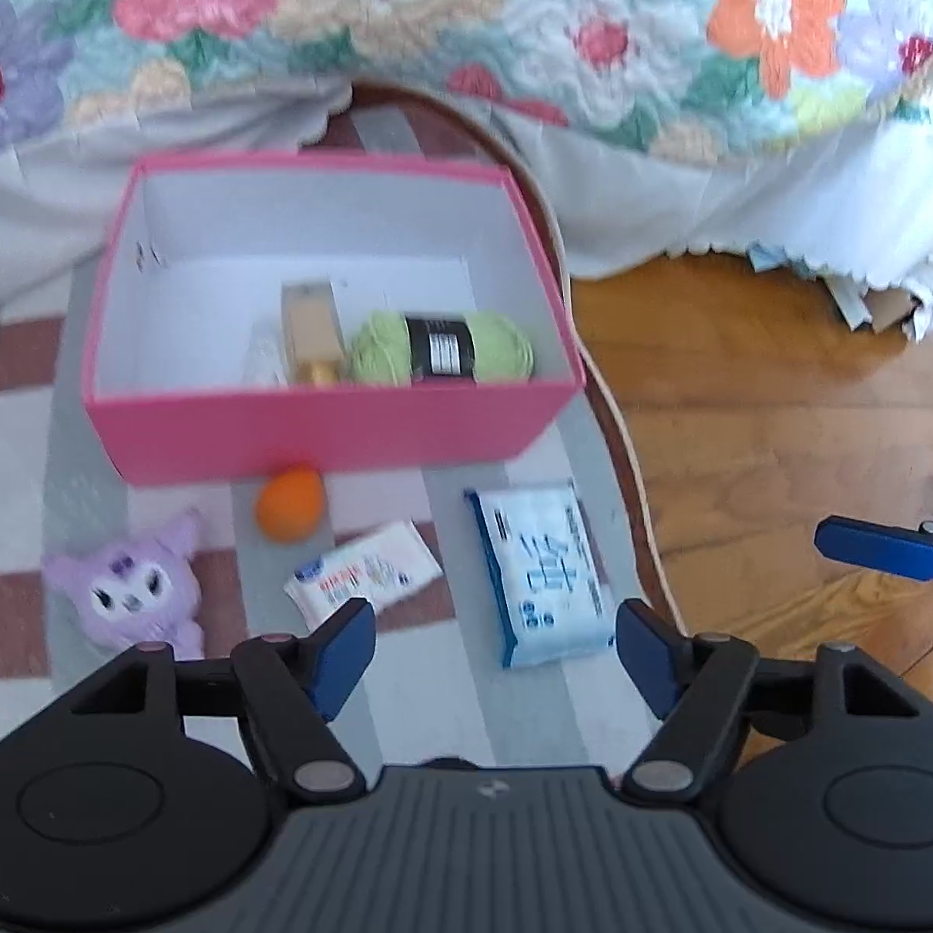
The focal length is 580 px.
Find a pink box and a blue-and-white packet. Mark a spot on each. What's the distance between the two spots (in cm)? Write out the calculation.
Pink box: at (212, 234), depth: about 39.3 cm
Blue-and-white packet: at (554, 606), depth: about 37.5 cm
Gap across the image: about 38.6 cm
Depth gap = 39.3 - 37.5 = 1.8 cm
Total distance = sqrt(gap across the image^2 + depth gap^2) = sqrt(38.6^2 + 1.8^2) = 38.6 cm
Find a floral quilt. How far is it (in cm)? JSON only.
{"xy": [699, 82], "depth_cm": 34.4}
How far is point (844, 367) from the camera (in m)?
0.71
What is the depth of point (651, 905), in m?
0.04
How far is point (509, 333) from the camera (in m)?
0.39
